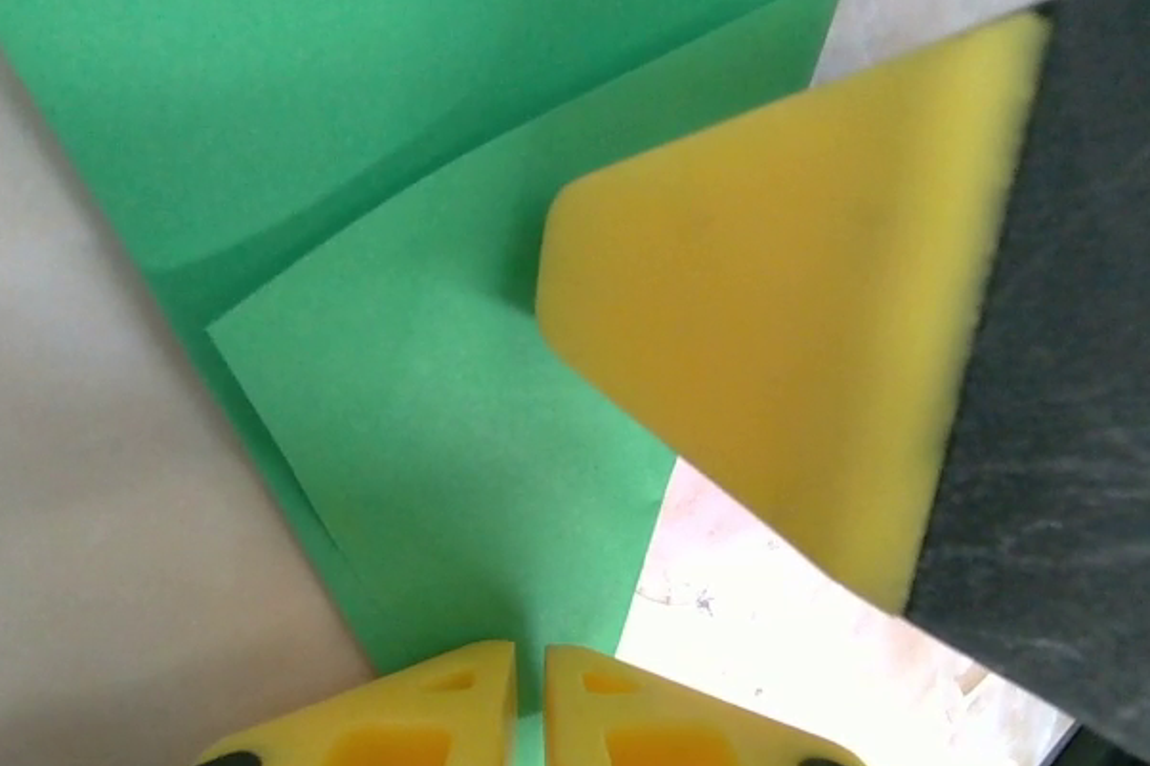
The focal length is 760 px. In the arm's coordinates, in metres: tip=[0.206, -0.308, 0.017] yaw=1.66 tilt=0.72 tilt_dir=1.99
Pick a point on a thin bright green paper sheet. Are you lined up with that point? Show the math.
Thin bright green paper sheet: at (323, 134)
Spot straight below the gripper: (514, 664)
Gap right in the picture ≈ -0.021 m
Gap up in the picture ≈ 0.063 m
Picture right, in the arm's axes = (cos(yaw), sin(yaw)) = (cos(1.66), sin(1.66)) = (-0.089, 0.996)
Picture up, in the arm's axes = (-sin(yaw), cos(yaw)) = (-0.996, -0.089)
Move = gap right × picture right + gap up × picture up = -0.021 × (-0.089, 0.996) + 0.063 × (-0.996, -0.089) = (-0.061, -0.027) m
Target = tip + move = (0.206, -0.308) + (-0.061, -0.027) = (0.145, -0.335) m
Distance to move = √((-0.061)² + (-0.027)²) = 0.067 m
Lined up (within 0.02 m)? 0.067 ≥ 0.02, so no
